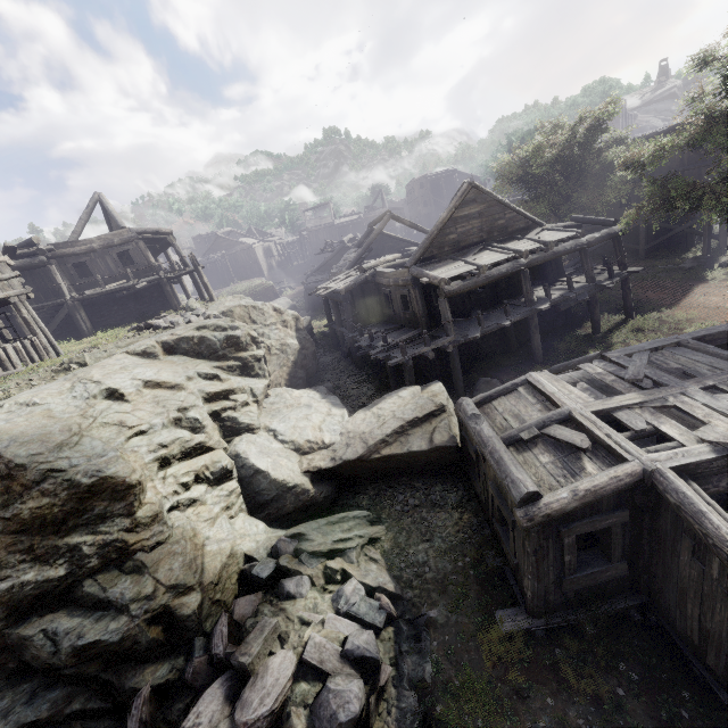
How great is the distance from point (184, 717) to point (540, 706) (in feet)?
21.5

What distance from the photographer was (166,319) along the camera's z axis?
16.9m

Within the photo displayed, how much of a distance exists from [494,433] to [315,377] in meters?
14.7

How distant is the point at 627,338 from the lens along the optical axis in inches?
720

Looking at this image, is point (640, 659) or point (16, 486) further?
point (16, 486)

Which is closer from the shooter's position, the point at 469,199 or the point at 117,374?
the point at 117,374

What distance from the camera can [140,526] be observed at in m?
8.14

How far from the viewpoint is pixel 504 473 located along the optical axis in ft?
24.9

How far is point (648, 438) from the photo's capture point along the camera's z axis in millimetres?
11656

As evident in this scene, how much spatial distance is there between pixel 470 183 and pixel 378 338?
28.7 feet

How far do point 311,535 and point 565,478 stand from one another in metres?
6.62

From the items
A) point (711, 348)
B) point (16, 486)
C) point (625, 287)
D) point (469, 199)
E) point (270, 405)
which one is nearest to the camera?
point (16, 486)

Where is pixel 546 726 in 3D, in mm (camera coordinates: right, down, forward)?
(3121, 6193, 6223)

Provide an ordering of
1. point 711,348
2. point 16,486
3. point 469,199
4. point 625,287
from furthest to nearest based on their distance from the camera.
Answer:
point 625,287 > point 469,199 > point 711,348 > point 16,486

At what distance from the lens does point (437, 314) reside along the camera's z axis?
717 inches

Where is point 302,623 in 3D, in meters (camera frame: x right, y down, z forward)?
(-1.35, 5.66, 7.93)

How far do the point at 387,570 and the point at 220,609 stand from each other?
410cm

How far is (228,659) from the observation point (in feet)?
24.1

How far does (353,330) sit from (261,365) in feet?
22.9

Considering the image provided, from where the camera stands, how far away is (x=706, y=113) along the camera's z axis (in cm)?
1769

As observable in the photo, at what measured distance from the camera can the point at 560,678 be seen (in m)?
6.75

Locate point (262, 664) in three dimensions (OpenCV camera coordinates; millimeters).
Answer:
(-1983, 5860, 7090)

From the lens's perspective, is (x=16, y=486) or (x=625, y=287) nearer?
(x=16, y=486)
